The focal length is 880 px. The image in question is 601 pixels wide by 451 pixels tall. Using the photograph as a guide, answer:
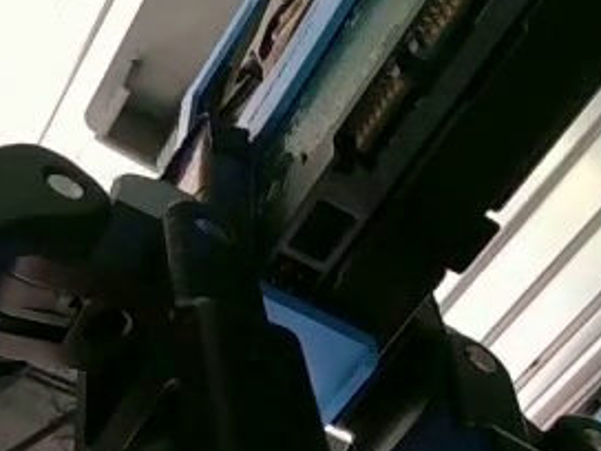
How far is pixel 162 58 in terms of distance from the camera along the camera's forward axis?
45.8cm

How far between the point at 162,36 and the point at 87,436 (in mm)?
375

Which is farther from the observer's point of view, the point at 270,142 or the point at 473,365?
the point at 270,142

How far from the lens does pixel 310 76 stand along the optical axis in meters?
0.148

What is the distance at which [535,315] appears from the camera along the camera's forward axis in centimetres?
55.7

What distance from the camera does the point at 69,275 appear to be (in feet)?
0.350

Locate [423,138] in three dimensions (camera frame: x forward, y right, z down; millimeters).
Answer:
(121, 16, -12)

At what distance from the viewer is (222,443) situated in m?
0.078

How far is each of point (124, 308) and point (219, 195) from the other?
1.17 inches

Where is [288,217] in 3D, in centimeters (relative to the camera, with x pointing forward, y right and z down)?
(12.6, -0.2, -0.1)

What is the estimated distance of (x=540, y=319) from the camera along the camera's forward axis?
0.559 meters

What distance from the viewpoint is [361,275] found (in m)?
0.128

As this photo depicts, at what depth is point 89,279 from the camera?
0.108 metres

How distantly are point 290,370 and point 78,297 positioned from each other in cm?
3.2

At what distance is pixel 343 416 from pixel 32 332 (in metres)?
0.051

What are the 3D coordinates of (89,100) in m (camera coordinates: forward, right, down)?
(0.474, -0.115, -0.068)

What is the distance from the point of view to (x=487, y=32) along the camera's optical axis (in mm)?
115

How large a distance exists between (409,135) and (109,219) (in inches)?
1.65
